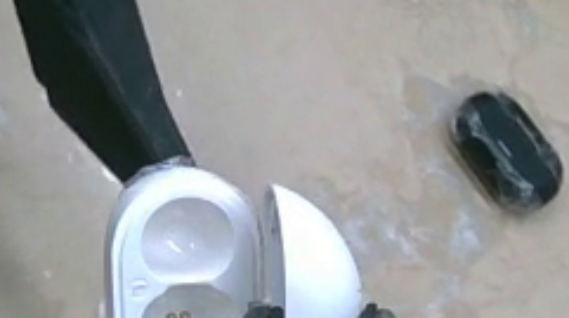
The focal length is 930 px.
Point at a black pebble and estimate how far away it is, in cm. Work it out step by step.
Pixel: (499, 142)
Edges: (466, 99), (544, 203)
Span in the image = sqrt((544 - 466)^2 + (203 - 99)^2) = 130 px
Physical span: about 6.5 cm
Distance from the camera = focal length * physical span / span in the image = 930 * 6.5 / 130 = 46.5 cm
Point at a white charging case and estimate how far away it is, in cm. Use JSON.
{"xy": [190, 257], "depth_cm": 14.8}
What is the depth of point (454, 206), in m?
0.472
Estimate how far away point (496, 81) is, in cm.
50.0
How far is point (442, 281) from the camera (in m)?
0.458
